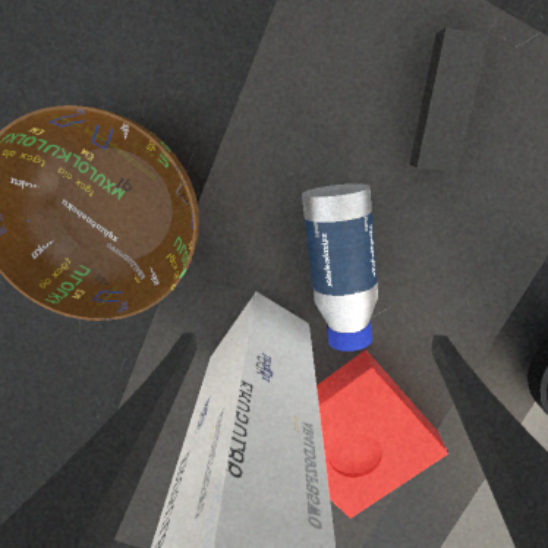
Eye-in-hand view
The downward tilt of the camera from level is 71°.
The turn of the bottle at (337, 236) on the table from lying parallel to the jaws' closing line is 83°.
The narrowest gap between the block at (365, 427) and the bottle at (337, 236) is 21 mm.
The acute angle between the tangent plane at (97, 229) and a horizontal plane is 0°.
